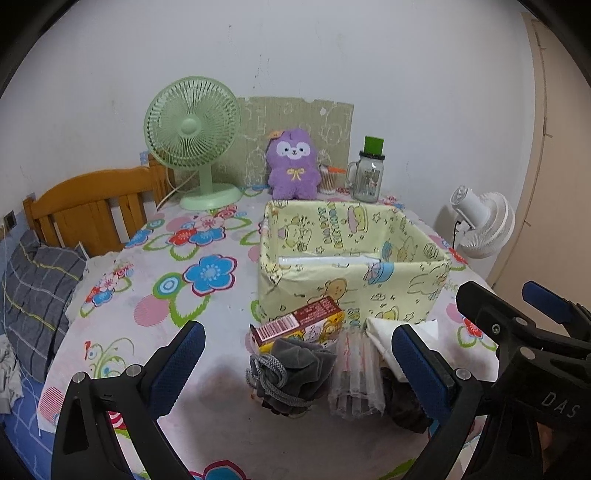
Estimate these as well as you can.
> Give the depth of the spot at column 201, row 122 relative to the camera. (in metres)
0.378
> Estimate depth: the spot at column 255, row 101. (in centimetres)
54.9
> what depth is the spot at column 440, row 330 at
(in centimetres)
25.0
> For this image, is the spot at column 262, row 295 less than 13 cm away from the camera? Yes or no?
No
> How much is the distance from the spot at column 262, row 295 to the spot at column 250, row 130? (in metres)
0.588
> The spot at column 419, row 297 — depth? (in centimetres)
22.5
